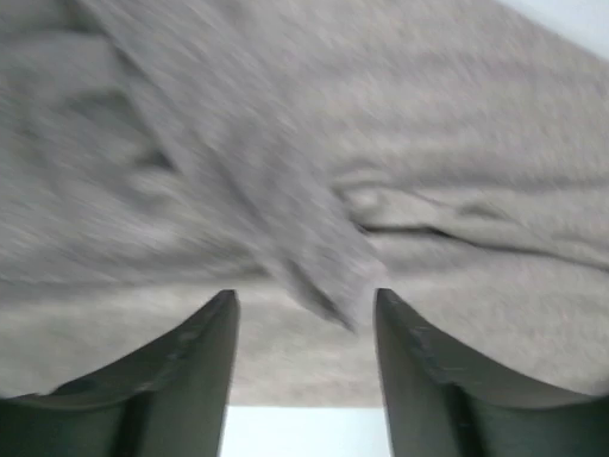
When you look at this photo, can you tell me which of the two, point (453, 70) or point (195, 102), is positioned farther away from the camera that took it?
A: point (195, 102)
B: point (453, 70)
B
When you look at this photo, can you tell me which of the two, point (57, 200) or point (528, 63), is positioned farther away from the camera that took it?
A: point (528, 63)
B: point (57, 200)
A
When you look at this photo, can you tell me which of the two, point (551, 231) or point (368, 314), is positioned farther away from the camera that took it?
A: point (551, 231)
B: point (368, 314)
A
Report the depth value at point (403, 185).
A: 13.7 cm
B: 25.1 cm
B
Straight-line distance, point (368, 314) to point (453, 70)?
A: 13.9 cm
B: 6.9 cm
A
